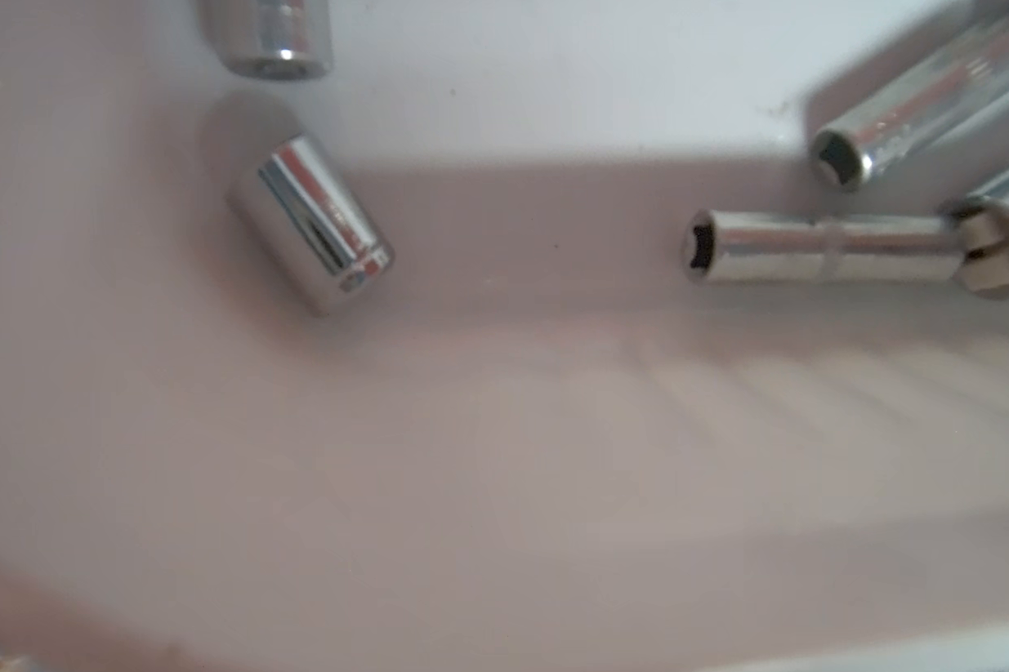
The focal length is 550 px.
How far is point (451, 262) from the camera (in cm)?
9.1
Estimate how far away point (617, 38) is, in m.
0.086
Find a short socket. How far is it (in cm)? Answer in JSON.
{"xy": [294, 199], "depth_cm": 7.7}
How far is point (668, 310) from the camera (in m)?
0.098
